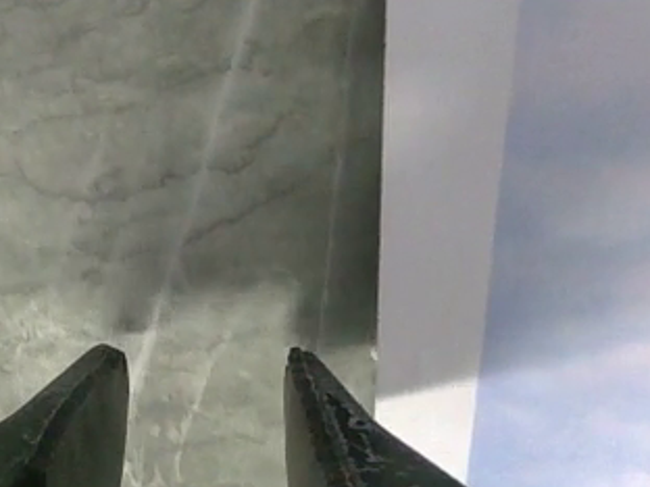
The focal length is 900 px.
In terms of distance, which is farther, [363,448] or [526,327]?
[526,327]

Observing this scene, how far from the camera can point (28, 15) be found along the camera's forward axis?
0.13m

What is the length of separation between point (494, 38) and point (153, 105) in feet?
0.16

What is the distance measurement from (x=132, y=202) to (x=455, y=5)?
58 mm

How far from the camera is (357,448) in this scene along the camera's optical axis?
9.9 centimetres

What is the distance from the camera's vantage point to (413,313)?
0.15 meters

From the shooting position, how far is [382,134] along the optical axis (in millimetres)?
134

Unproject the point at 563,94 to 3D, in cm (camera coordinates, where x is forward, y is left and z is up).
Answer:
(12.7, -3.2, 2.0)

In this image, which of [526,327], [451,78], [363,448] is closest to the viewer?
[363,448]

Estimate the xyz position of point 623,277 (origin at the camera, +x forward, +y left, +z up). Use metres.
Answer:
(0.142, -0.045, -0.005)

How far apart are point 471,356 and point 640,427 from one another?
33mm

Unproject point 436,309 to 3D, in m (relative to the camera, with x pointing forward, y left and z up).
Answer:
(0.147, -0.018, -0.011)

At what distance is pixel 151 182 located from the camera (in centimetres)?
14.0

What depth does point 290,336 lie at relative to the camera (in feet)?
0.51

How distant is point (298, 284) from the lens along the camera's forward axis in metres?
0.15

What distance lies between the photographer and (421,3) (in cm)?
12.1

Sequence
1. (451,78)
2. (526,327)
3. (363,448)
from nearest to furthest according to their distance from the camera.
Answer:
(363,448)
(451,78)
(526,327)

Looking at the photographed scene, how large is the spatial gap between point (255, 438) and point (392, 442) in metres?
0.07

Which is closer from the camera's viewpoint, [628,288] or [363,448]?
[363,448]

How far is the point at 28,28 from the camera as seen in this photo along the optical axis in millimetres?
126

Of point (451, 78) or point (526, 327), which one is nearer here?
point (451, 78)
